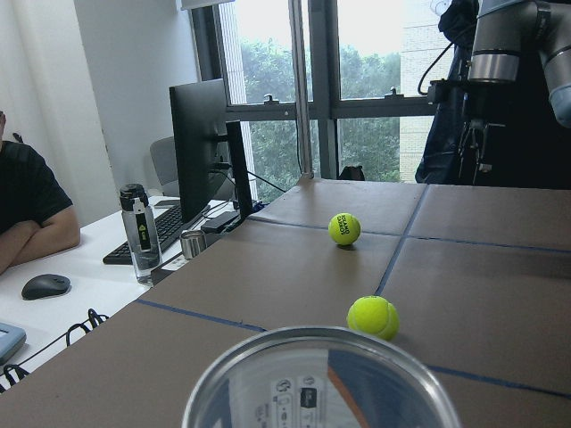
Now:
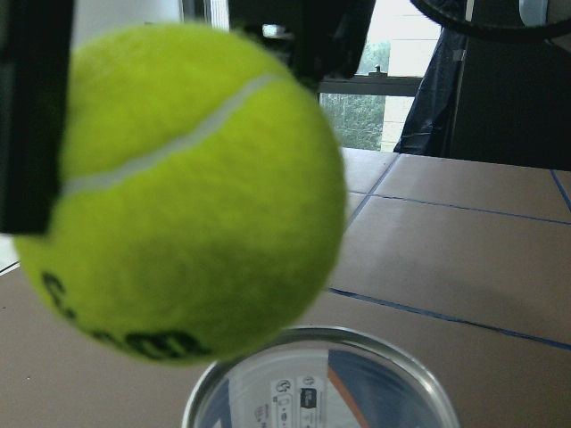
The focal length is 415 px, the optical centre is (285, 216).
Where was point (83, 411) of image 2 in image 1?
out of view
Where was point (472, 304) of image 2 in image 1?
[533, 366]
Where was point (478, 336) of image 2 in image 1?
[545, 407]
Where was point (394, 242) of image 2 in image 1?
[439, 294]
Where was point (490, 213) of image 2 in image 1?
[534, 250]
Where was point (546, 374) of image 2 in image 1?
out of view
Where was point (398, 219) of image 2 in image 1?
[438, 265]
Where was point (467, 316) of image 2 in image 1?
[529, 383]
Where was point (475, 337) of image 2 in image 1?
[543, 408]
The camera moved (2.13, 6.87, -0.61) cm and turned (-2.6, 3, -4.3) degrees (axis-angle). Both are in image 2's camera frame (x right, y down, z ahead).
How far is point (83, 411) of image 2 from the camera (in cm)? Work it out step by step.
Same point in image 1: out of view, so can't triangulate
Depth by eye ≈ 38.1 cm
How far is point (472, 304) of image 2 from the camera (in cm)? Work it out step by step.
Same point in image 1: (533, 366)
Lens distortion: small
Corrected for the turn = (533, 366) rotated by (2.6, -3, 4.3) degrees = (490, 358)
Disparity in y = 358 - 304 = 54 px
Pixels from centre = 358 - 216 = 142 px
Depth = (focal length × move down - pixels from centre × move ahead) / disparity = (415 × 6.87 - 142 × (-0.61)) / 54 = (2851.05 - (-86.62)) / 54 = 2937.67 / 54 = 54.4 cm
